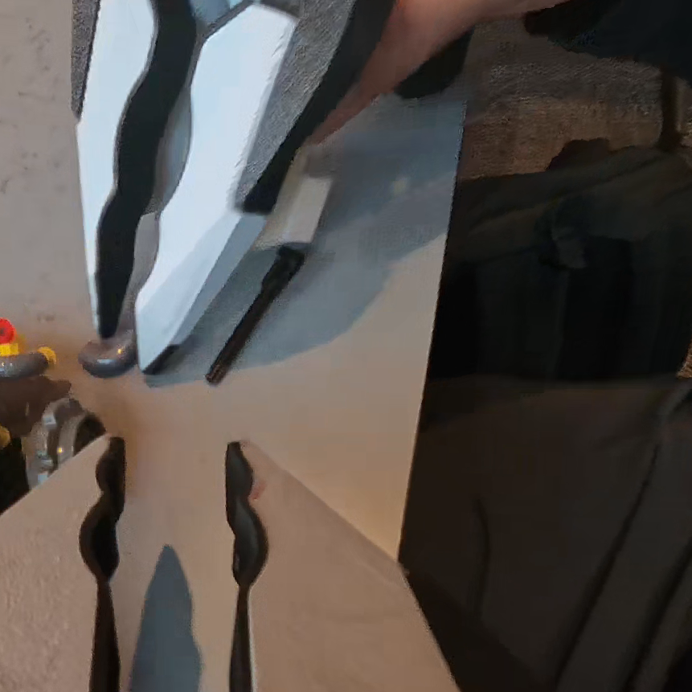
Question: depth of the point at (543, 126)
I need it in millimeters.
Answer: 1215

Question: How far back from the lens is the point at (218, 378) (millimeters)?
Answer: 215

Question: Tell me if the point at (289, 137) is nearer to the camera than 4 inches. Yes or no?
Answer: no

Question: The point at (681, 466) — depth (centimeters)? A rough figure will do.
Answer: 32

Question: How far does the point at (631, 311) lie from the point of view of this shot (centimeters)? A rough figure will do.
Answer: 59

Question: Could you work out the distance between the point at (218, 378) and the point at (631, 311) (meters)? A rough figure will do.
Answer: 0.45

